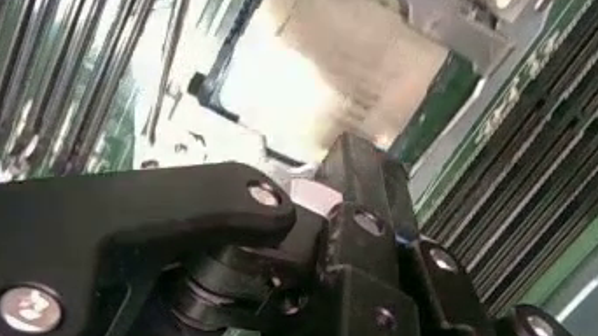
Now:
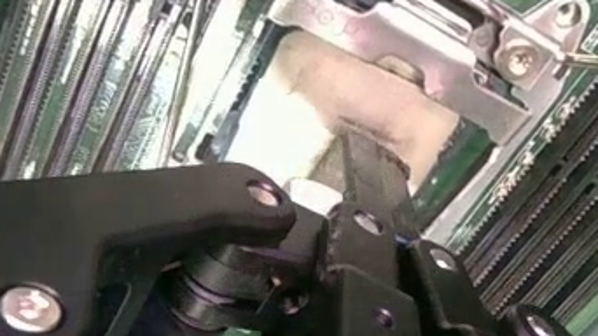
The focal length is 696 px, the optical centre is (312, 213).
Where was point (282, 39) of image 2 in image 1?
out of view
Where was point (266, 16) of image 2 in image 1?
out of view
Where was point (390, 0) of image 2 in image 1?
out of view
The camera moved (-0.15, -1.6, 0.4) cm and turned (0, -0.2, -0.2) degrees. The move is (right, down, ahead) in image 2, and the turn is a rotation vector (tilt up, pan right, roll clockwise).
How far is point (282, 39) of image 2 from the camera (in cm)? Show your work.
Match in image 1: out of view, so can't triangulate
Estimated depth ~ 14.6 cm
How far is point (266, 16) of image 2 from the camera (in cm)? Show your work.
Match in image 1: out of view, so can't triangulate
Estimated depth ~ 14.5 cm
